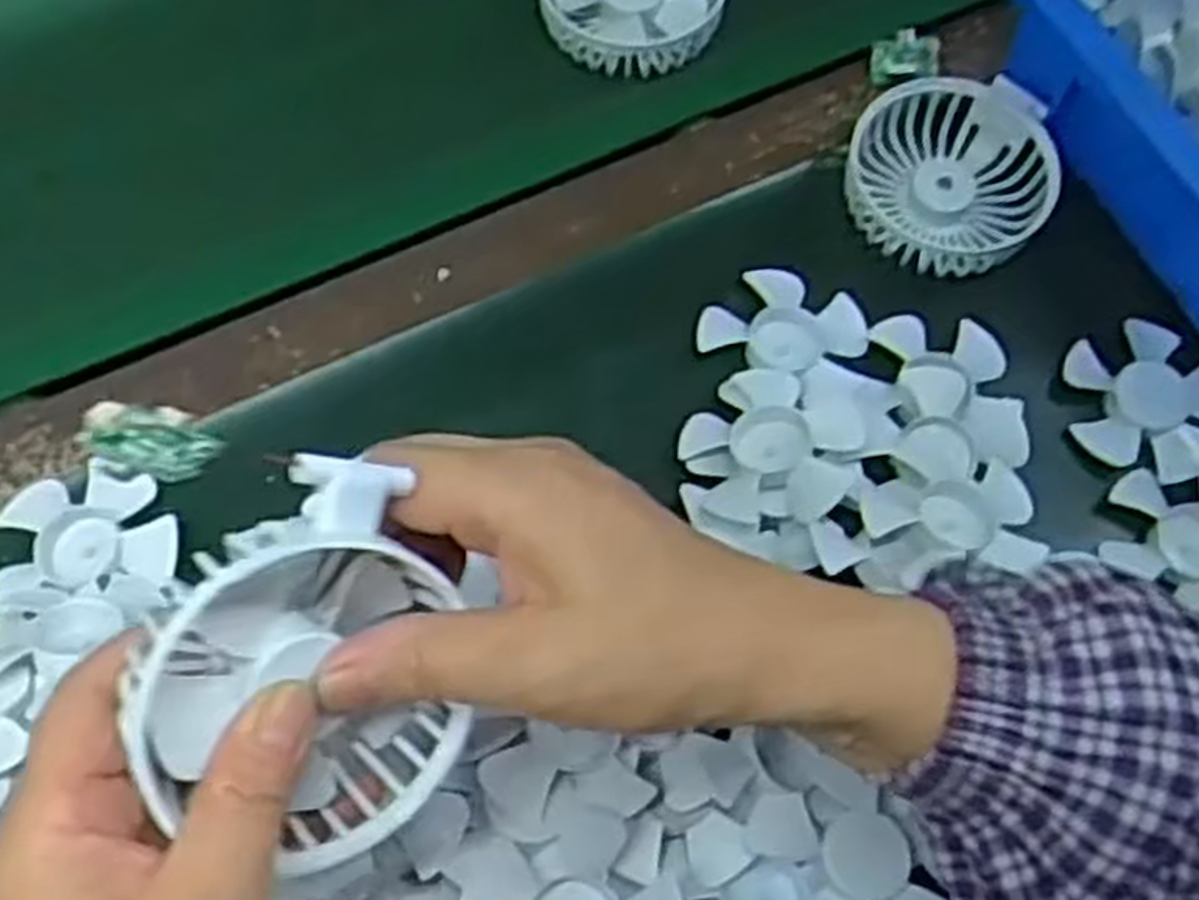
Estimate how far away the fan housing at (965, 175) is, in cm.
54.6
